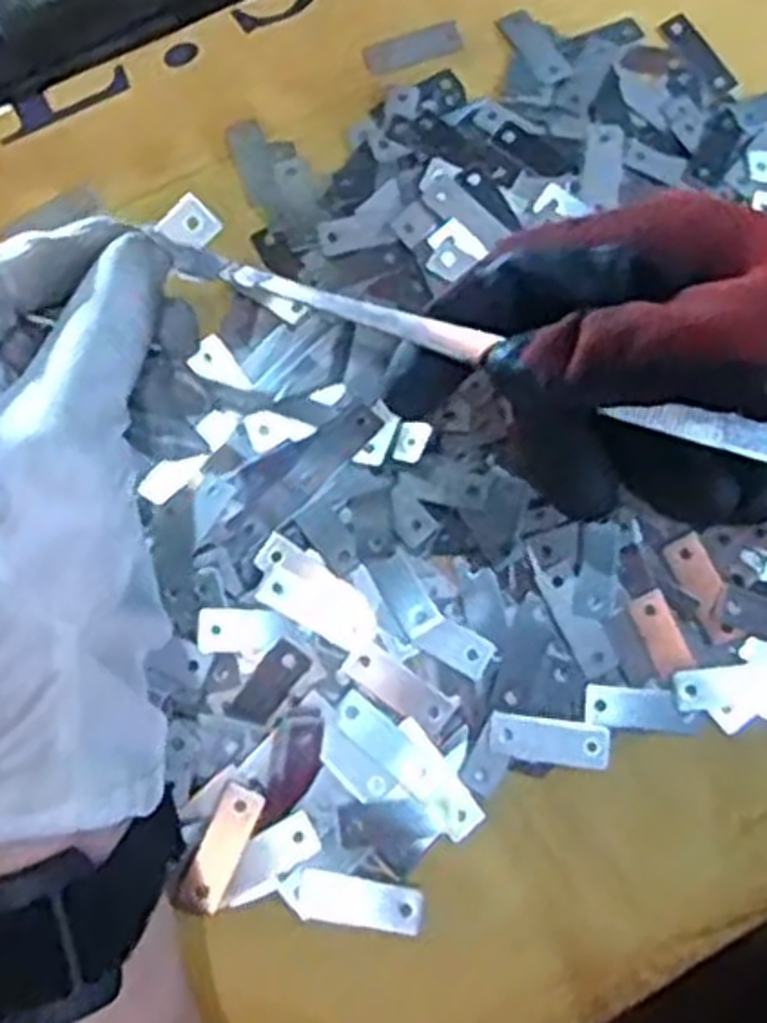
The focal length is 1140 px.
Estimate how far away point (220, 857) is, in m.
0.323
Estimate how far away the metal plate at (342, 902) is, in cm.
32.3
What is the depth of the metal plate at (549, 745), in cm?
33.9
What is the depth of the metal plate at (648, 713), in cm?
34.3
